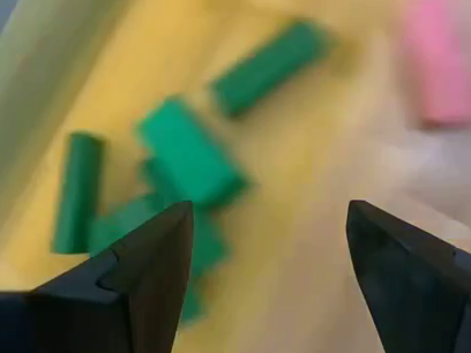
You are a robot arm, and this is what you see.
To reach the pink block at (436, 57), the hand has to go right.
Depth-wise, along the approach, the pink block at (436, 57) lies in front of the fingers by 11.1 centimetres.
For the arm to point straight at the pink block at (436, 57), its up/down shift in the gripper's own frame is 3.6 centimetres up.
